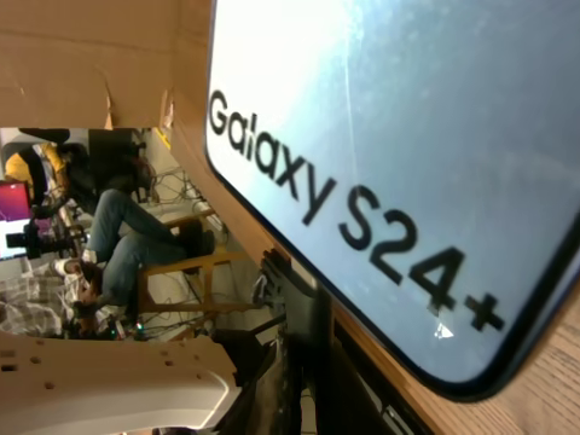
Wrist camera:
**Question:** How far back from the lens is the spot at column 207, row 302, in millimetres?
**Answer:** 2297mm

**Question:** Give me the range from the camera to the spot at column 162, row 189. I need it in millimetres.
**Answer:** 3603mm

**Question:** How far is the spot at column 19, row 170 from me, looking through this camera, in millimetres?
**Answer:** 3553mm

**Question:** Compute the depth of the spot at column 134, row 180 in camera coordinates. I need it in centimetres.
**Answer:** 377.8cm

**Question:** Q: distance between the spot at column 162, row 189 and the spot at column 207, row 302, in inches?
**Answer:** 64.7in

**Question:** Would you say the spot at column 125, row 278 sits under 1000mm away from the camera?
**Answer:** No

